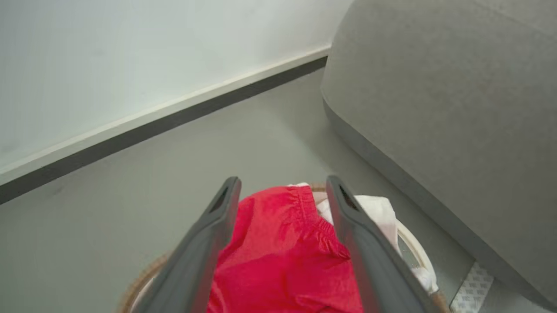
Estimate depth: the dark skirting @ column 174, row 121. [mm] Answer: The camera is 515 mm from the dark skirting @ column 174, row 121.
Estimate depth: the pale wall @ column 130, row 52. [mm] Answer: The camera is 367 mm from the pale wall @ column 130, row 52.
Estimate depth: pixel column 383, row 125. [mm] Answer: The camera is 348 mm from pixel column 383, row 125.
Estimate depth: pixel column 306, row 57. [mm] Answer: The camera is 626 mm from pixel column 306, row 57.
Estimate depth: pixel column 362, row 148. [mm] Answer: The camera is 429 mm from pixel column 362, row 148.
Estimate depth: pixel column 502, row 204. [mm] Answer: The camera is 253 mm from pixel column 502, row 204.
